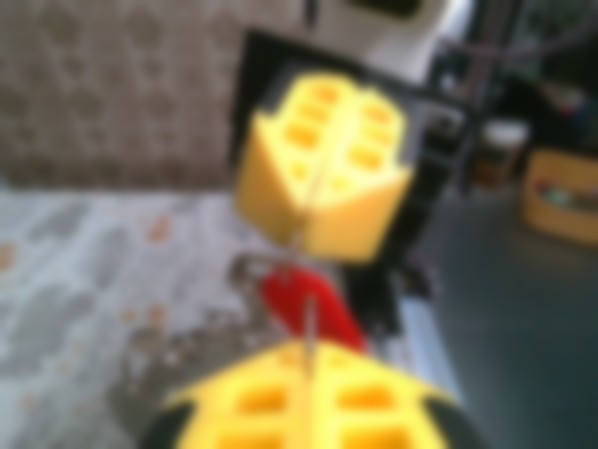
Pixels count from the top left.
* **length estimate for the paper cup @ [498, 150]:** 143 millimetres
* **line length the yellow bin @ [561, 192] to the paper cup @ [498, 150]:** 170 millimetres
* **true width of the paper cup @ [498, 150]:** 78 millimetres
